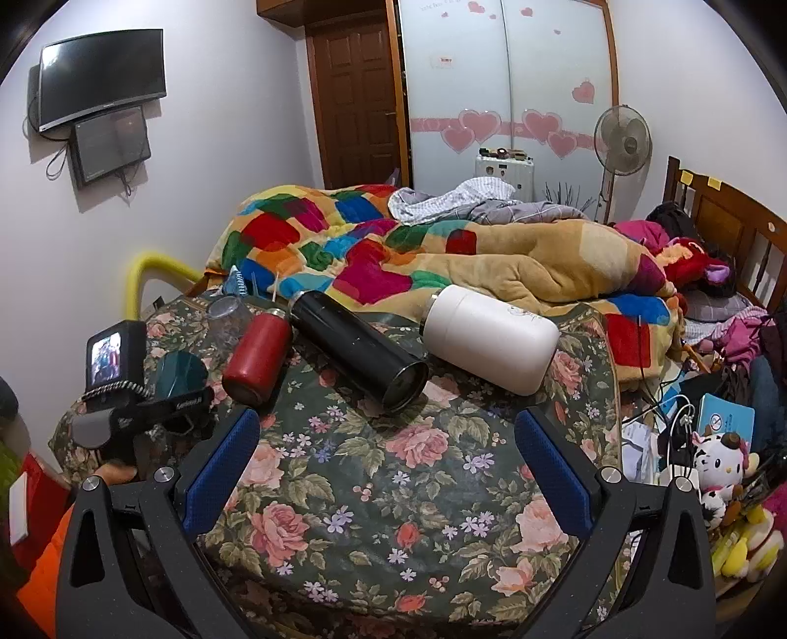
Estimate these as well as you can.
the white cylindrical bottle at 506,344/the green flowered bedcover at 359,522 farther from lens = white cylindrical bottle
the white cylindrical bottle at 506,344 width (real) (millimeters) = 80
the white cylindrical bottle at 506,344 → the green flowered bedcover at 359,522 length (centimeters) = 21.0
